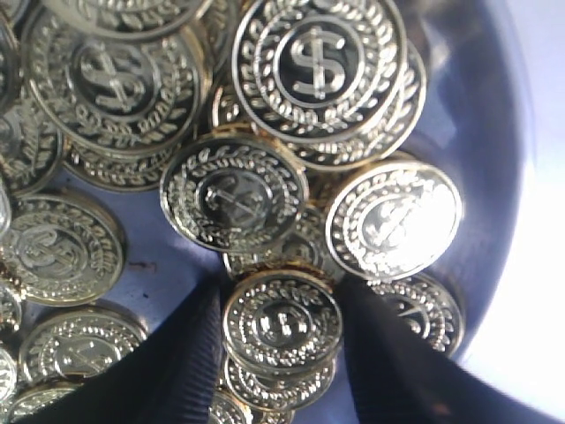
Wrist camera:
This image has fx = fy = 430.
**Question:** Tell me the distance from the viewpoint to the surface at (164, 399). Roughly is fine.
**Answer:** around 66mm

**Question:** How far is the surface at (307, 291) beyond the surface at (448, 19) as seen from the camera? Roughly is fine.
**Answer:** around 23mm

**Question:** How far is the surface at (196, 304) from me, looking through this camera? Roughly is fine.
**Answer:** around 101mm

